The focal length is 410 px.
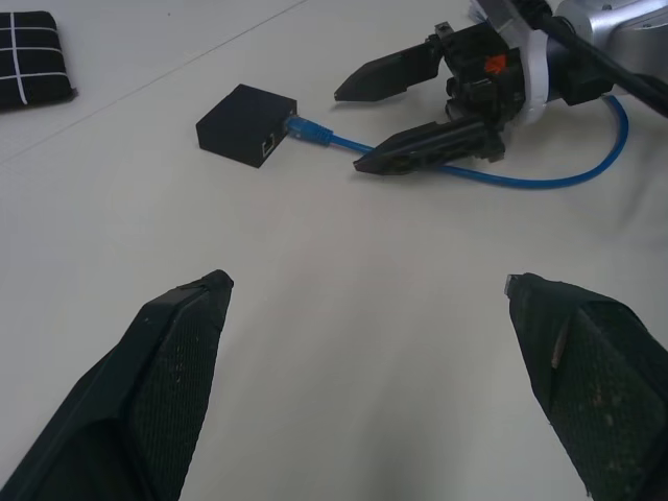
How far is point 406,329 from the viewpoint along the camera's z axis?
0.184m

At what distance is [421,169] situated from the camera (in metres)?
0.243

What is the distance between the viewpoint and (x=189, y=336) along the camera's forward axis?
7.6 centimetres

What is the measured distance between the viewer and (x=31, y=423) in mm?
153

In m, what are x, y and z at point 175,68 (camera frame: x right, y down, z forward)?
(-0.121, -0.140, 0.311)

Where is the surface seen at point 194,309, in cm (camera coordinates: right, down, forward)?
(-2.7, 1.1, 7.9)

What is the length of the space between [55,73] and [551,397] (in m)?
0.342

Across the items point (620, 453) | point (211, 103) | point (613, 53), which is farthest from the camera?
point (211, 103)

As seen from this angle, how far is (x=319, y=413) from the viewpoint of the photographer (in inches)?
6.25

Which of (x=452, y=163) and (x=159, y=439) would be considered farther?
(x=452, y=163)

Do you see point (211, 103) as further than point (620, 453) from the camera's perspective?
Yes

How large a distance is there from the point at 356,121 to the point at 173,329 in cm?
24.1

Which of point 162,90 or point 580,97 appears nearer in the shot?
point 580,97

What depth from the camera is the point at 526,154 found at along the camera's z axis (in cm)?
27.2

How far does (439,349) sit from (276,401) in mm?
72

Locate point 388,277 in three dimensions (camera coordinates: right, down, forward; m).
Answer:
(0.027, 0.012, 0.203)

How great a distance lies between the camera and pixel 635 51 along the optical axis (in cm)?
21.7

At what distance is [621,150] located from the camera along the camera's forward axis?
0.281 m

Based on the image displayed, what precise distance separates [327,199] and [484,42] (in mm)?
128

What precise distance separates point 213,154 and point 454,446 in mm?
207

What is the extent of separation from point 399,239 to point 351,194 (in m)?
0.041

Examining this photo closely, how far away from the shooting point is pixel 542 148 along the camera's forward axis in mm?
278

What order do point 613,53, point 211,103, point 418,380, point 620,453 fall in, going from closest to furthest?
1. point 620,453
2. point 418,380
3. point 613,53
4. point 211,103
